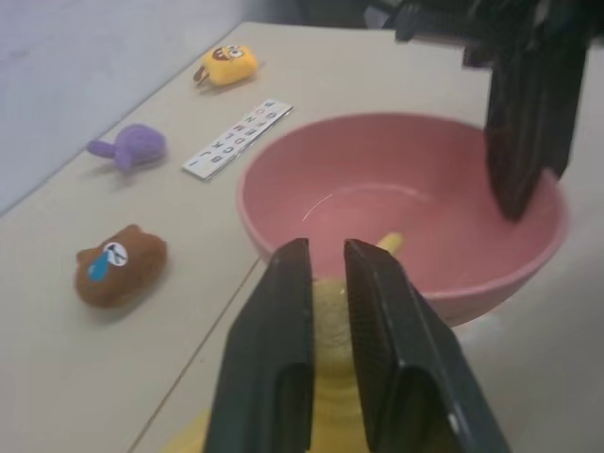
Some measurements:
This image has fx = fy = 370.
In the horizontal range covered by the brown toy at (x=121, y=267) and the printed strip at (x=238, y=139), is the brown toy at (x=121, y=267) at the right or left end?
left
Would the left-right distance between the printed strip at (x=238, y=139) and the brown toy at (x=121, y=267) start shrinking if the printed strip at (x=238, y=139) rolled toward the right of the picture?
no
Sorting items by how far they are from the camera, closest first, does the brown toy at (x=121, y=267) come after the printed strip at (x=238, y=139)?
no
